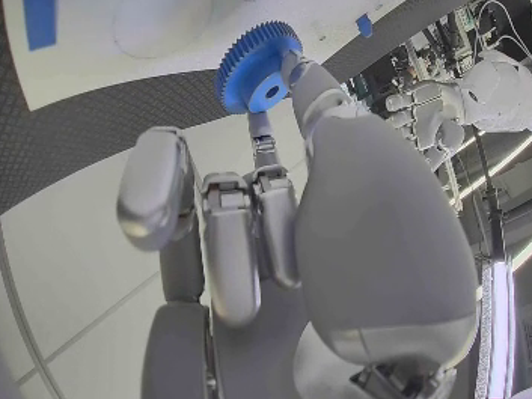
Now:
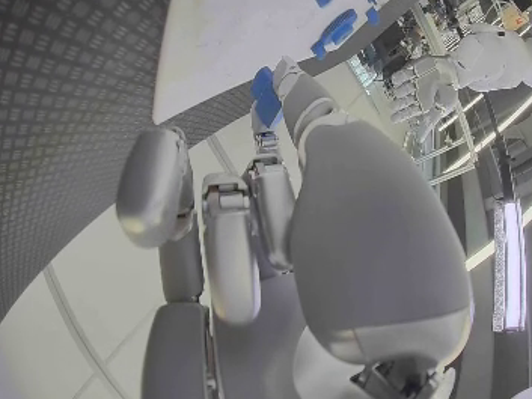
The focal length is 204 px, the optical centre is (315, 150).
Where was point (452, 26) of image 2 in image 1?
[450, 66]
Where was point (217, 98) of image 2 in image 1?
[137, 90]
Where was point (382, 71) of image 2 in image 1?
[372, 106]
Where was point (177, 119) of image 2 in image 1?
[78, 107]
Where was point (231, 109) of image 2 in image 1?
[169, 111]
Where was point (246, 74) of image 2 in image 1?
[173, 60]
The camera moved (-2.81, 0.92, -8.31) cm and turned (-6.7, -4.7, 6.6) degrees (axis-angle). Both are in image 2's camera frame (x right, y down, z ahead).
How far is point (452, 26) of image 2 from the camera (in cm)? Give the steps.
Same point in image 1: (450, 66)
Lens distortion: too large to triangulate
Estimated depth ≈ 68.0 cm
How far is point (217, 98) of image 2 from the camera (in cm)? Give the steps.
Same point in image 1: (137, 90)
Lens distortion: too large to triangulate
Estimated depth ≈ 22.0 cm
